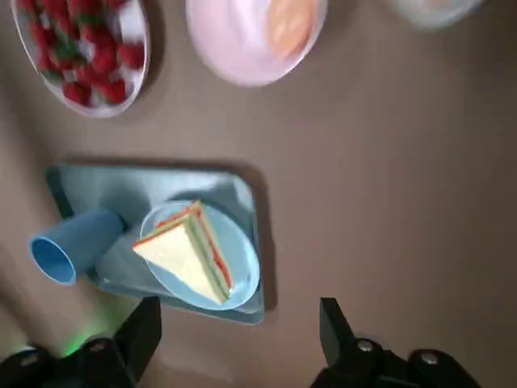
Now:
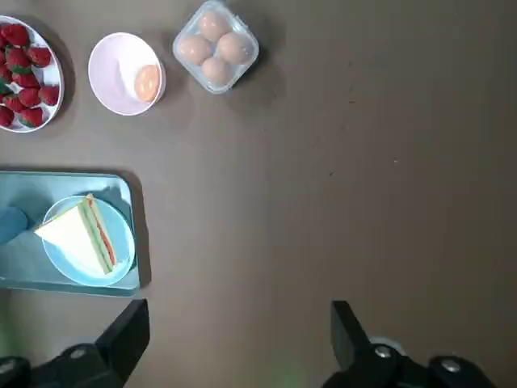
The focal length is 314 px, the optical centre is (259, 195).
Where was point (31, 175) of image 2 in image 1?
[121, 169]
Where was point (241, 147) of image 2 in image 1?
[454, 127]
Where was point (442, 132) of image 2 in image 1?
out of view
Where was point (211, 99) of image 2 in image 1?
[404, 39]
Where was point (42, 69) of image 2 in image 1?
[117, 15]
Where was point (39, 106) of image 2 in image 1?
[121, 75]
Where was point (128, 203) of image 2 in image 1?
[250, 210]
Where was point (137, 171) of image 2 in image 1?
[261, 167]
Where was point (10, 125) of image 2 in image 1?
[88, 104]
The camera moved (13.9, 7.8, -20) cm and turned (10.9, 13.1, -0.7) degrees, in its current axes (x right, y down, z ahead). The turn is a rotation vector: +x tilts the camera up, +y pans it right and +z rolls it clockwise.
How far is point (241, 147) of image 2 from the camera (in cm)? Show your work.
In image 1: (454, 127)
Lens distortion: small
Without the rotation = (454, 127) rotated by (-10.9, -13.1, 0.7) degrees = (363, 193)
Shift in x = 363 - 241 = 122 px
Pixels from centre = 363 - 259 = 104 px
Depth = (focal length * move right - pixels from centre * move ahead) / shift = (314 * 13.9 - 104 * (-20)) / 122 = (4364.6 - (-2080)) / 122 = 6444.6 / 122 = 52.8 cm
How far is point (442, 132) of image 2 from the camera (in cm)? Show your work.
In image 1: out of view, so can't triangulate
Estimated depth ≈ 48.3 cm
